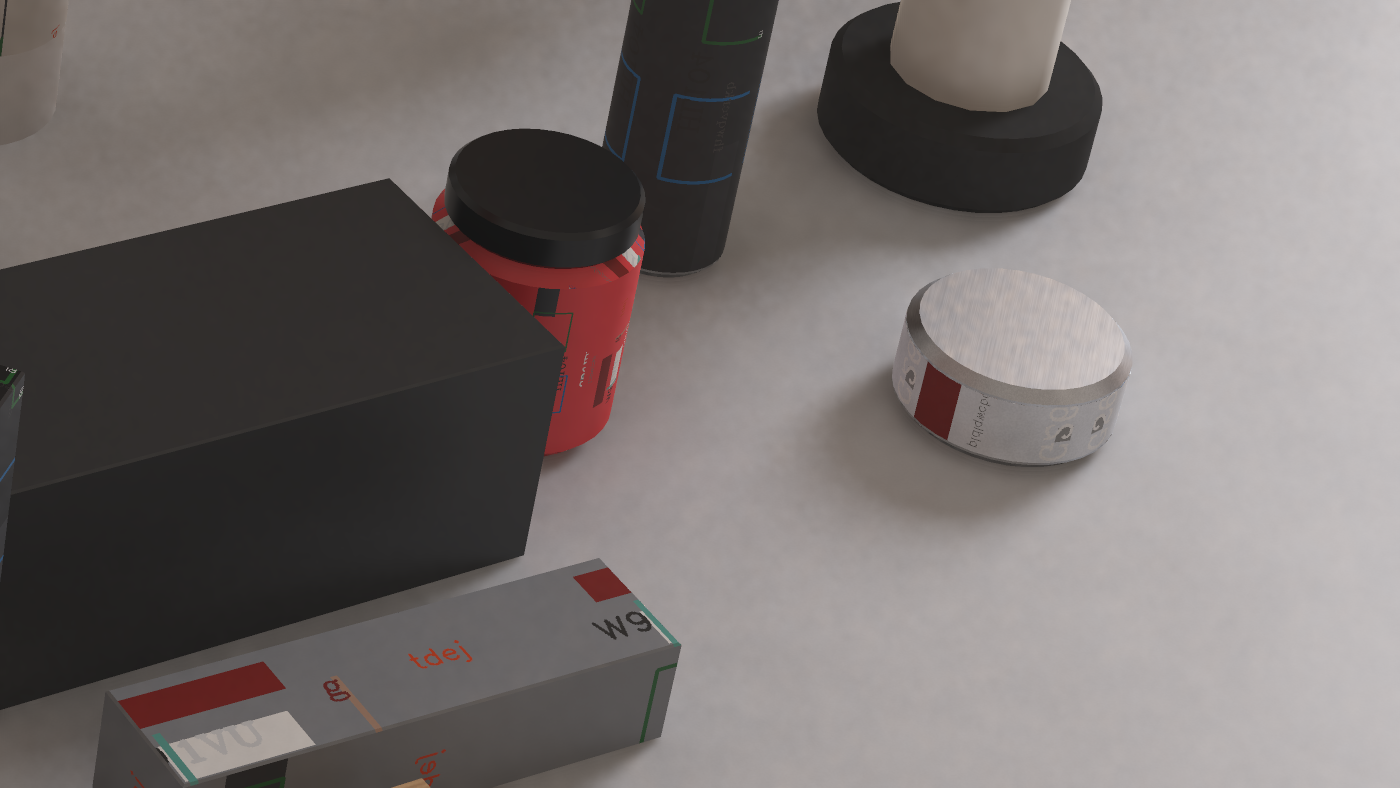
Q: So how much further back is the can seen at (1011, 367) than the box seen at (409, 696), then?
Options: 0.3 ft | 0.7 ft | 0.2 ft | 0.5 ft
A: 0.7 ft
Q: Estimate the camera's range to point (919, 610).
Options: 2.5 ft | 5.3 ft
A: 5.3 ft
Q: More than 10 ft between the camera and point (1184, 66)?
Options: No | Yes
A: No
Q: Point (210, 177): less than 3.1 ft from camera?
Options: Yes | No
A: No
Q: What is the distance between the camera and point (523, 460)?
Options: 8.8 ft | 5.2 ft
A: 5.2 ft
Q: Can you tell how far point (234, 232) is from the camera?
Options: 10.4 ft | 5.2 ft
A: 5.2 ft
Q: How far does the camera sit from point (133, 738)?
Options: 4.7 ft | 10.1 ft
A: 4.7 ft
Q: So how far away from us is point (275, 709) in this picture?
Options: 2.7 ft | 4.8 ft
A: 4.8 ft
